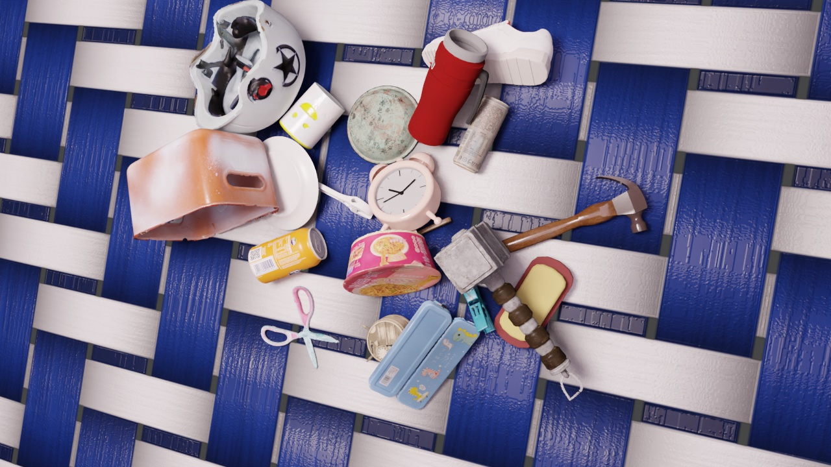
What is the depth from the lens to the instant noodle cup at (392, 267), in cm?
108.6
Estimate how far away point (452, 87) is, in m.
1.012
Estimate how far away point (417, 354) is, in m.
1.079
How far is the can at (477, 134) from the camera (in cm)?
109.6
